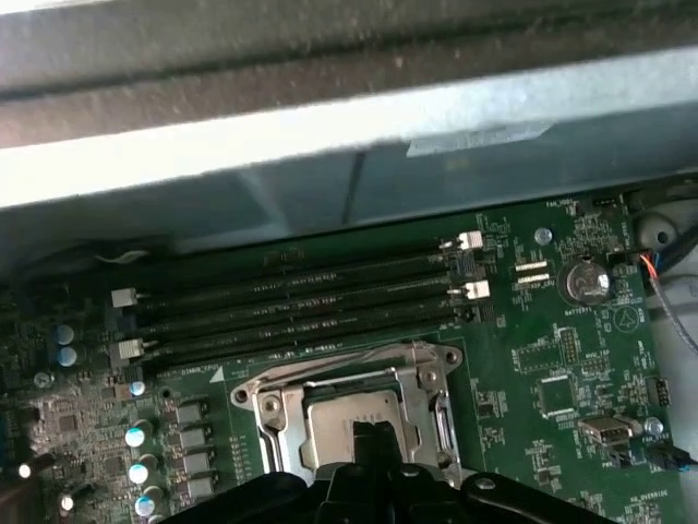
Operator: If you stretched a string from the cpu at (345,416) straight to point (250,288), how long would it be? A rough figure will do.
Robot: 7 cm.
Operator: Find the depth of the case wall at (326,141). A rough figure will do.
Robot: 4 cm.
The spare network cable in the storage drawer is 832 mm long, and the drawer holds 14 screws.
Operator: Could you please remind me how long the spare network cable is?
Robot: The spare network cable is 832 mm long.
Operator: how far is the coin battery at (585,282) from the case wall at (326,141) in real life
A rough figure will do.
Robot: 18 cm.
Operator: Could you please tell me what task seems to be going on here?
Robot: A robot gripper appears to be working on a computer's circuit board.
Operator: Could you estimate how far the coin battery at (585,282) is from the camera? A rough figure will do.
Robot: 19 cm.
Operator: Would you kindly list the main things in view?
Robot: Motherboard, processor, memory slots, coin battery, wires, metal case, black gripper
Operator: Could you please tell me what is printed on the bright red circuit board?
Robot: The circuit board is actually green rather than red, and it has small white markings printed on it.
